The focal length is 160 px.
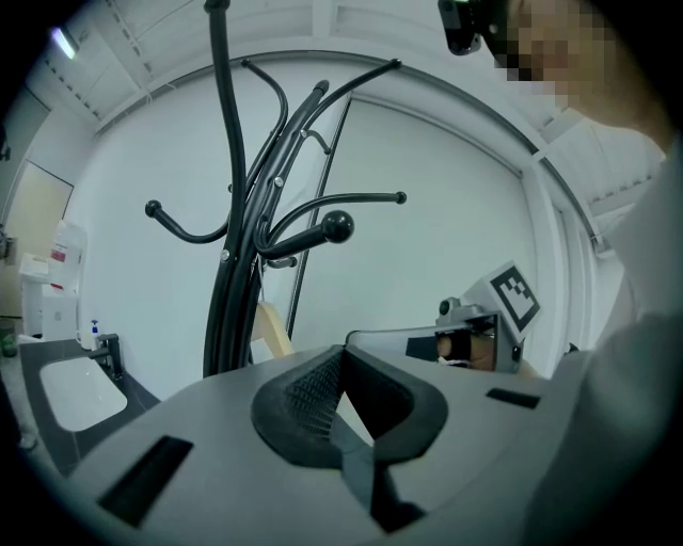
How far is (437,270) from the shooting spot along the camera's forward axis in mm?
649

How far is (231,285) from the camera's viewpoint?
5.65 inches

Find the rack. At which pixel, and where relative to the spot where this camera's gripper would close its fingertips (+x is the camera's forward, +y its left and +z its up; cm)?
(229, 236), offset (2.7, 11.8, 8.8)

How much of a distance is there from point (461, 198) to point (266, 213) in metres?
0.970

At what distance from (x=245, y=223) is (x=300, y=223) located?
15.19 inches

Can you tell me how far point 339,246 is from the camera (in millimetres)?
628

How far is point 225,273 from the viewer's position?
0.462 ft

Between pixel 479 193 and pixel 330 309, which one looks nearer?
pixel 330 309

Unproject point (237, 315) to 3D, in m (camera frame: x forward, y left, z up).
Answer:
(0.147, 0.109, -0.045)

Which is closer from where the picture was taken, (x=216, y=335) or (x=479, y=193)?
(x=216, y=335)

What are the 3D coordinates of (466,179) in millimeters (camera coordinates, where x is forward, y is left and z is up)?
(735, -733, 544)

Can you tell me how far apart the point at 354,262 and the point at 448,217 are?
1.746 ft

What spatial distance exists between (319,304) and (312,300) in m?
0.033

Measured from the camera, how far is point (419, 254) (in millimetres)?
650

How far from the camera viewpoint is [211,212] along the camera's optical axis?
424mm

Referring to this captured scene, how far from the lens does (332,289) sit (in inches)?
23.86

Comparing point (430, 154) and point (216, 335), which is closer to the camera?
point (216, 335)

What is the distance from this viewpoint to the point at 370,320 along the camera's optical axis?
60.3cm

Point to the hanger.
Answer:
[272, 334]
